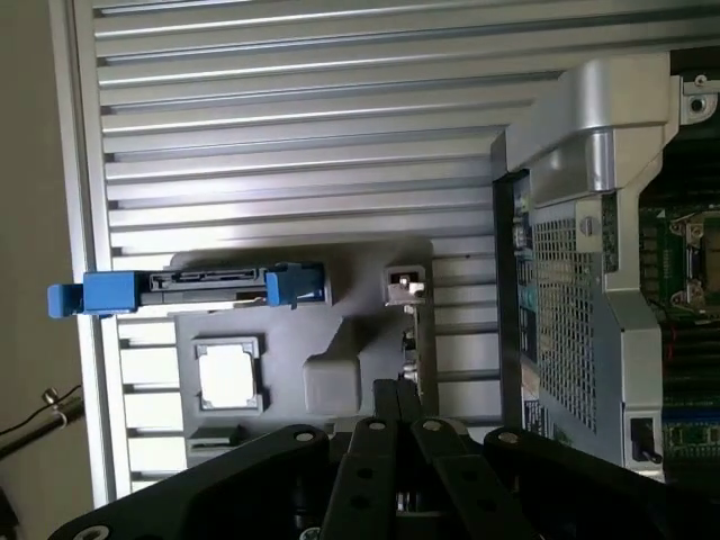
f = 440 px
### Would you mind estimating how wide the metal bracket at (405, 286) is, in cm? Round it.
3 cm

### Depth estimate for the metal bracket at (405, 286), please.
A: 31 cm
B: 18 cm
A: 31 cm

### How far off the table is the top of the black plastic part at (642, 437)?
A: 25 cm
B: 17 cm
B: 17 cm

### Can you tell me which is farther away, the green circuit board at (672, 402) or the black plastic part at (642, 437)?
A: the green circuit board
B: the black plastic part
A: the green circuit board

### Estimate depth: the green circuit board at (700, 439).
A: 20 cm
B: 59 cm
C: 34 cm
C: 34 cm

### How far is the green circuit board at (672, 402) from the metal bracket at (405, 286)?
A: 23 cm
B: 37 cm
A: 23 cm

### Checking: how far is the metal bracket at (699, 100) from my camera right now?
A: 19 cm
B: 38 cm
A: 19 cm

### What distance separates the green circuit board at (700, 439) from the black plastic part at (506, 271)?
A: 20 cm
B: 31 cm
A: 20 cm

